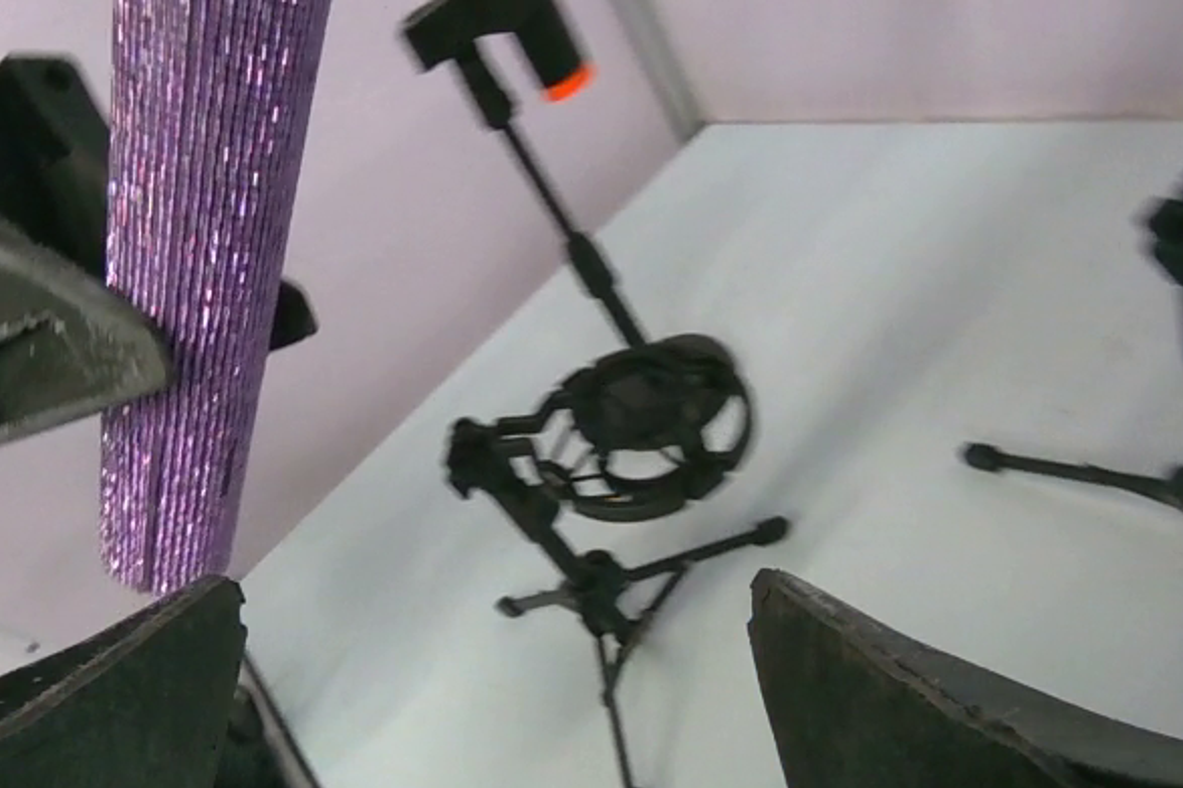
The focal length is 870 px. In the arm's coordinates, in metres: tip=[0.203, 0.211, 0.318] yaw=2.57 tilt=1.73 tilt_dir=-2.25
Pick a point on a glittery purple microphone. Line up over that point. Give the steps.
Glittery purple microphone: at (216, 59)
Spot straight below the gripper: below the picture
Error right in the picture ≈ -0.009 m
Error up in the picture ≈ 0.071 m
Picture right, in the arm's axes = (cos(yaw), sin(yaw)) = (cos(2.57), sin(2.57)) = (-0.841, 0.541)
Picture up, in the arm's axes = (-sin(yaw), cos(yaw)) = (-0.541, -0.841)
Move = error right · picture right + error up · picture up = -0.009 · (-0.841, 0.541) + 0.071 · (-0.541, -0.841) = (-0.031, -0.065) m
Goal = tip + move = (0.203, 0.211) + (-0.031, -0.065) = (0.172, 0.146) m
Distance to move = √((-0.031)² + (-0.065)²) = 0.072 m
Lined up before the move (within 0.02 m)? 0.072 ≥ 0.02, so no
